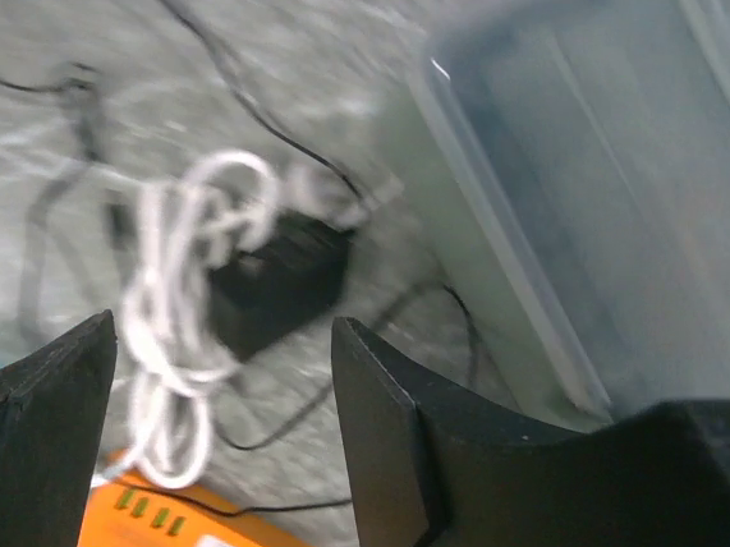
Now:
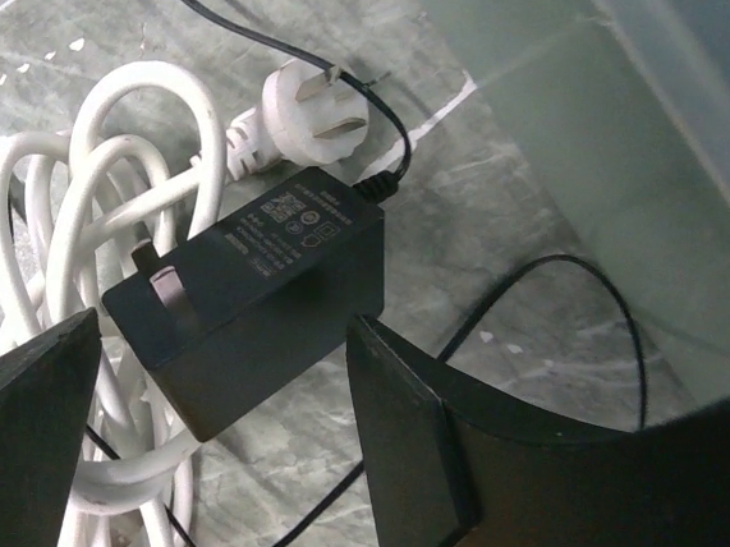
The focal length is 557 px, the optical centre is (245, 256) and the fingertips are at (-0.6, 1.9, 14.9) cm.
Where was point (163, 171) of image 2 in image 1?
[227, 209]
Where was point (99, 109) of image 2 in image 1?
[209, 172]
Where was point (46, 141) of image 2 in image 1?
[175, 184]
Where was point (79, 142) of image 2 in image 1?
[194, 189]
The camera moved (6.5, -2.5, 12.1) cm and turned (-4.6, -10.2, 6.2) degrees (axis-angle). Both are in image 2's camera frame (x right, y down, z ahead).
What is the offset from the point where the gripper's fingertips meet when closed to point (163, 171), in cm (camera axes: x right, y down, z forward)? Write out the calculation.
In image 1: (227, 209)
Lens distortion: small
With the camera's turn undone = (227, 209) rotated by (4.6, 10.2, -6.2) degrees = (319, 160)
Disparity in x = 319 - 163 = 156 px
Pixels from centre = 319 - 245 = 74 px
Depth = (focal length * move right - pixels from centre * move ahead) / disparity = (557 * 6.5 - 74 * 12.1) / 156 = (3620.5 - 895.4) / 156 = 2725.1 / 156 = 17.5 cm
Right of the camera = (x - centre x) * depth / focal length = (163 - 245) * 17.5 / 557 = -2.6 cm
Down from the camera = (y - centre y) * depth / focal length = (171 - 256) * 17.5 / 557 = -2.7 cm
From the fingertips = (right, down, depth) - fingertips = (-2.6, -2.7, 17.5) - (-0.6, 1.9, 14.9) = (-2.0, -4.6, 2.6) cm
Between the fingers? no
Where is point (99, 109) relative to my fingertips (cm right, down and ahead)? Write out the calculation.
In image 1: (209, 172)
Lens distortion: small
With the camera's turn undone = (209, 172) rotated by (4.6, 10.2, -6.2) degrees = (297, 124)
Disparity in x = 297 - 99 = 198 px
Pixels from centre = 297 - 245 = 52 px
Depth = (focal length * move right - pixels from centre * move ahead) / disparity = (557 * 6.5 - 52 * 12.1) / 198 = (3620.5 - 629.2) / 198 = 2991.3 / 198 = 15.1 cm
Right of the camera = (x - centre x) * depth / focal length = (99 - 245) * 15.1 / 557 = -4.0 cm
Down from the camera = (y - centre y) * depth / focal length = (109 - 256) * 15.1 / 557 = -4.0 cm
From the fingertips = (right, down, depth) - fingertips = (-4.0, -4.0, 15.1) - (-0.6, 1.9, 14.9) = (-3.4, -5.9, 0.2) cm
Between the fingers? no
